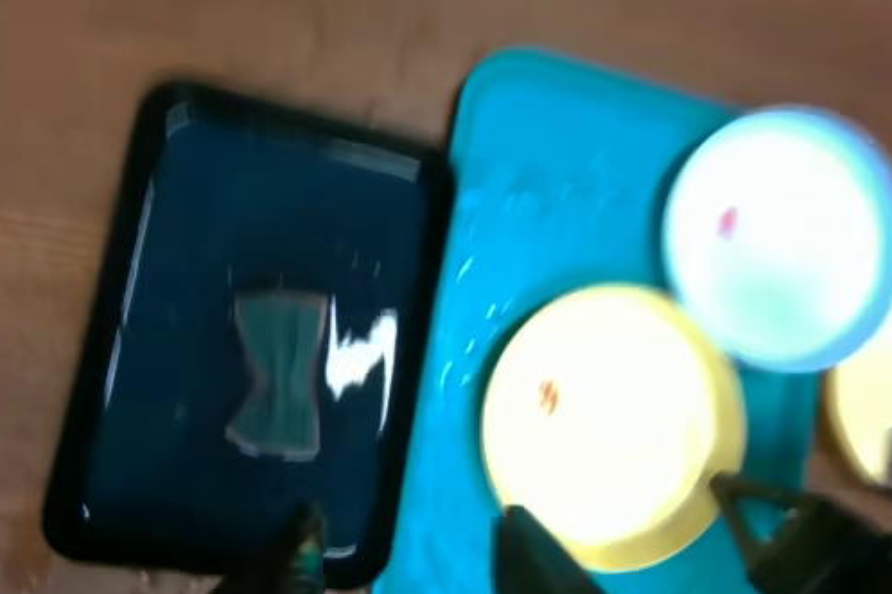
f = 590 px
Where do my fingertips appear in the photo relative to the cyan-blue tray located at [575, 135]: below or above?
Below.

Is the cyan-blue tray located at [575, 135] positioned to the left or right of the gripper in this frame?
Right.

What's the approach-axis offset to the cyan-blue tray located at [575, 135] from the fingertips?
Approx. 0.357m.

